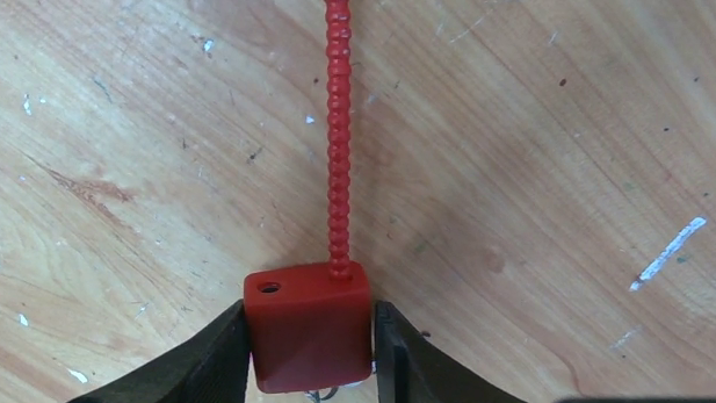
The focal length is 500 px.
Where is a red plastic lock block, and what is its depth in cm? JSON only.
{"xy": [308, 311], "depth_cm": 12.8}
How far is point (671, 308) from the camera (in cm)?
14.6
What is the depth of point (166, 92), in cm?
12.4
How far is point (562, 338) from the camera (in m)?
0.153
